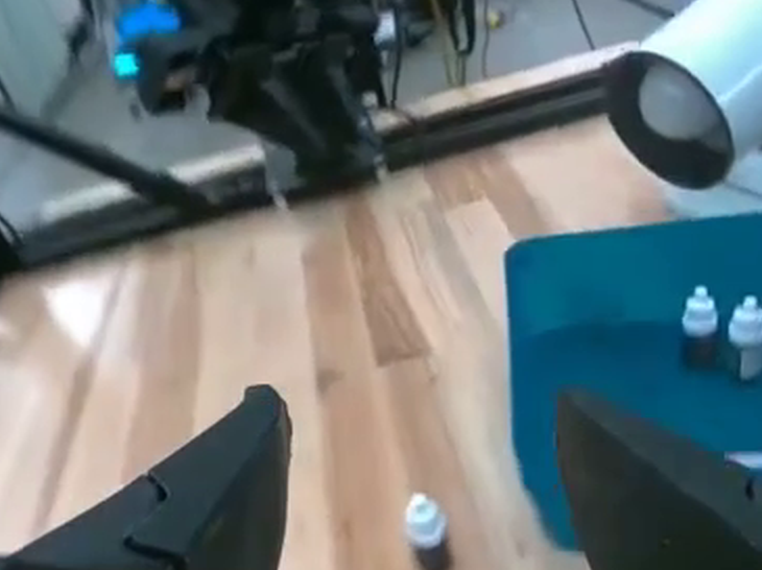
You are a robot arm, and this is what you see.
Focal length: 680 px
<question>sideways move needed to align with the tiny bottle located at <702, 314>?</question>
<answer>Right by 18.1cm</answer>
<question>What's the z-distance of the tiny bottle located at <702, 314> from the camera?</question>
<answer>About 37.7cm</answer>
